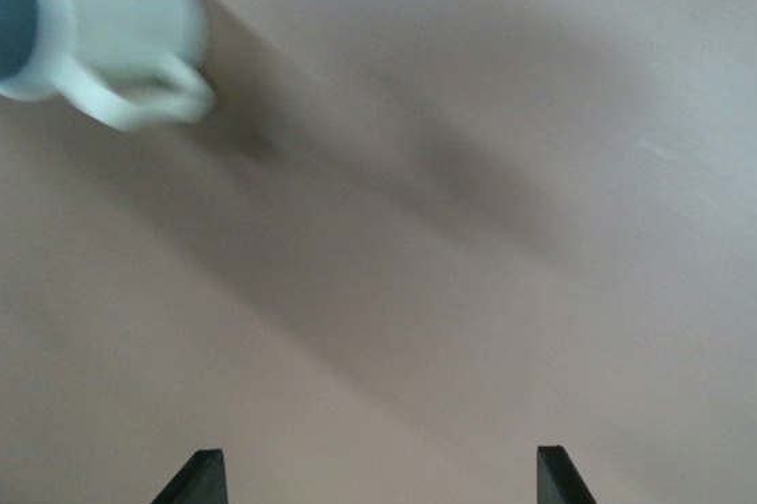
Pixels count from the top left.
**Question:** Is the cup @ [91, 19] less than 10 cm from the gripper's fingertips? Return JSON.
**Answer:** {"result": false}

